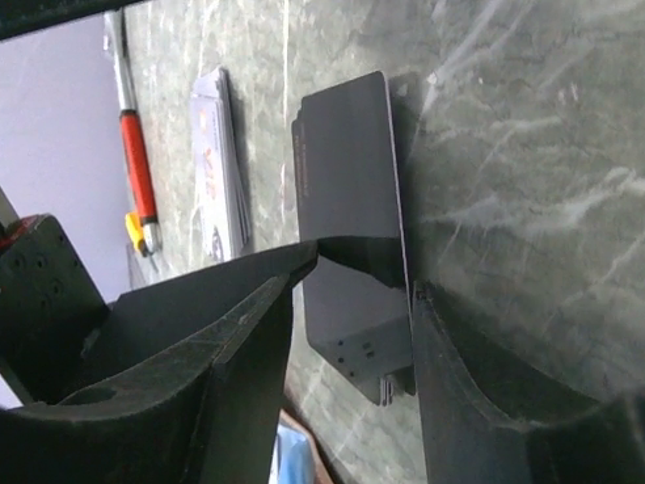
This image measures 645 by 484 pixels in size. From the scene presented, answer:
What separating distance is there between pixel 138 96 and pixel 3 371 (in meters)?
0.418

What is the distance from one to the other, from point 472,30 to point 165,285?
0.437 feet

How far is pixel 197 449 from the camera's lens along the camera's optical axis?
0.241 feet

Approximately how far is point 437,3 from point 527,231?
0.057 m

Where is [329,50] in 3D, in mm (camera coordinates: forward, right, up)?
(179, 3, 61)

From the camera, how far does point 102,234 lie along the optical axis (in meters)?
0.783

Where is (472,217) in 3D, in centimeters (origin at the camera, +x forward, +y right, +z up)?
(12.9, 3.5, 0.6)

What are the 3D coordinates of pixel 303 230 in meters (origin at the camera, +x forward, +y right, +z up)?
(0.203, -0.006, 0.004)

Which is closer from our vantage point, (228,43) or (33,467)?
(33,467)

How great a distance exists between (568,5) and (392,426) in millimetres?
136

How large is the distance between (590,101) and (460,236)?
48mm

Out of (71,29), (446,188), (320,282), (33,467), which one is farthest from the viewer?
(71,29)

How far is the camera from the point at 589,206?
98 millimetres

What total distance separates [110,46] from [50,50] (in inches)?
5.28

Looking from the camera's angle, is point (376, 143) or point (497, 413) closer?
point (497, 413)

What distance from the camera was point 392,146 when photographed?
15.0 centimetres

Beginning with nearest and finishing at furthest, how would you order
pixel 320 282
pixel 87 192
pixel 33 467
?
pixel 33 467, pixel 320 282, pixel 87 192

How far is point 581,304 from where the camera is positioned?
0.104 m

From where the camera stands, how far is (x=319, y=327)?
20.5 cm

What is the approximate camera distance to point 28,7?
12.2 cm

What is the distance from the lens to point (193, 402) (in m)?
0.075

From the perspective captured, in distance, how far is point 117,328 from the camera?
0.628ft

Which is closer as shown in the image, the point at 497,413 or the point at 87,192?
the point at 497,413
